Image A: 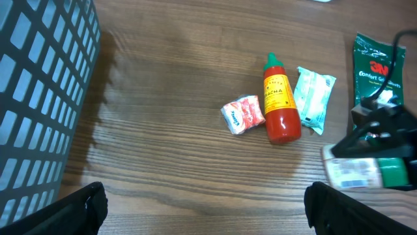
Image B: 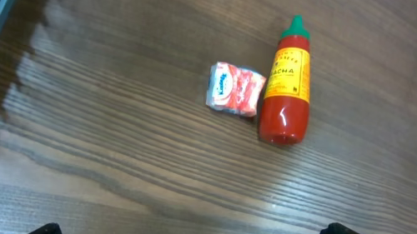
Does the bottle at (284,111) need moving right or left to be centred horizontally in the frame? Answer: left
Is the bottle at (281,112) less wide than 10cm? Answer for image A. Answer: Yes
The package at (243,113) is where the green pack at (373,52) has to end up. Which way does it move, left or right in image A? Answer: left
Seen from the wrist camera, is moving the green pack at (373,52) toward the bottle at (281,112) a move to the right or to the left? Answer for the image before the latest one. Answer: left
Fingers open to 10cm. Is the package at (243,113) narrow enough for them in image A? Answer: Yes
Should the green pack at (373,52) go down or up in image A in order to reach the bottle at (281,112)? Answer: down
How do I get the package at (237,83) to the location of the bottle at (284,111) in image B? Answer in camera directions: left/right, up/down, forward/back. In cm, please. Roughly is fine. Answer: right by 6, down by 4 and back by 0
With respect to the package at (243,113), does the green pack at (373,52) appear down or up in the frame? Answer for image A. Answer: up
